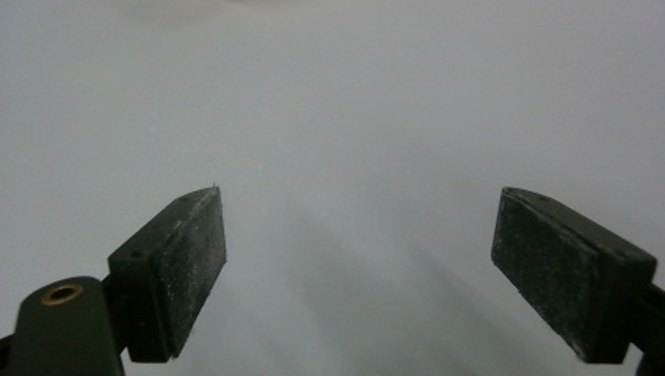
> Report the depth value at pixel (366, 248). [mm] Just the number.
134
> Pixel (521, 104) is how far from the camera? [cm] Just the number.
16.9
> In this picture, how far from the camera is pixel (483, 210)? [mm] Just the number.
138
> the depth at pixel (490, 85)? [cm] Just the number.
17.9
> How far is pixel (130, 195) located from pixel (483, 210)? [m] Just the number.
0.158
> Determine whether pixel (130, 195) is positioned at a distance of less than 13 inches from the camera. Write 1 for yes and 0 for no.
1
